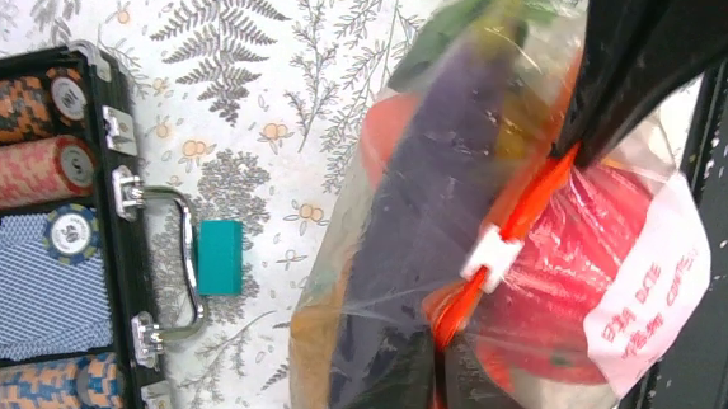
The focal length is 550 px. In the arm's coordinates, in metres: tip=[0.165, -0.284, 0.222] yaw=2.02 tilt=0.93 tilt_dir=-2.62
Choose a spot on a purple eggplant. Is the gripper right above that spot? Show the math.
Purple eggplant: pixel (437, 191)
Where the gripper would land: (472, 323)
Offset right in the image ≈ -0.001 m
Offset up in the image ≈ 0.044 m
Image right, in the arm's axes = (cos(yaw), sin(yaw)) = (cos(2.02), sin(2.02)) = (-0.434, 0.901)
Image up, in the arm's axes = (-sin(yaw), cos(yaw)) = (-0.901, -0.434)
Move = offset right * image right + offset up * image up = -0.001 * (-0.434, 0.901) + 0.044 * (-0.901, -0.434) = (-0.039, -0.020) m
New position = tip + move = (0.165, -0.284) + (-0.039, -0.020) = (0.126, -0.304) m
Length of the move = sqrt((-0.039)^2 + (-0.020)^2) = 0.044 m
Lined up (within 0.02 m)? 0.044 >= 0.02, so no
